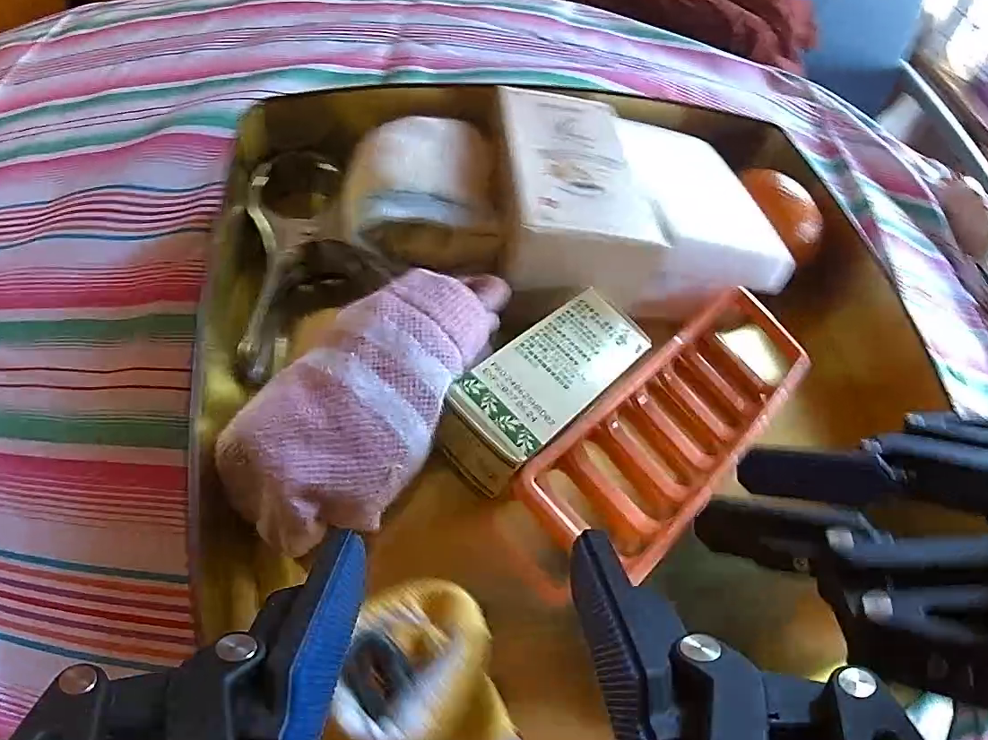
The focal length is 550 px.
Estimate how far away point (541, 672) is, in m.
0.156
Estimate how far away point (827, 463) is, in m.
0.151
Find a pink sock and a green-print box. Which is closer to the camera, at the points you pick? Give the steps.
Pink sock: pixel (355, 397), depth: about 14.0 cm
Green-print box: pixel (541, 380), depth: about 16.1 cm
Depths: 14.0 < 16.1
Answer: pink sock
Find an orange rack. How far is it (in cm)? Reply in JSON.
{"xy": [659, 434], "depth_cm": 16.8}
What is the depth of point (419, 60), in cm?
29.1
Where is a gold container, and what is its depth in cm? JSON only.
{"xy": [229, 341], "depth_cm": 16.0}
